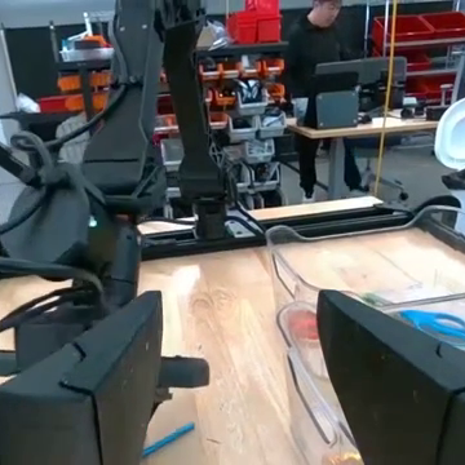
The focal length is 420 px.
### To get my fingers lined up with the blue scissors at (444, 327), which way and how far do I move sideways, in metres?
right 0.255 metres

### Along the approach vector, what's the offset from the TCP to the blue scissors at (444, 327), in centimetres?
approx. 28.9 centimetres

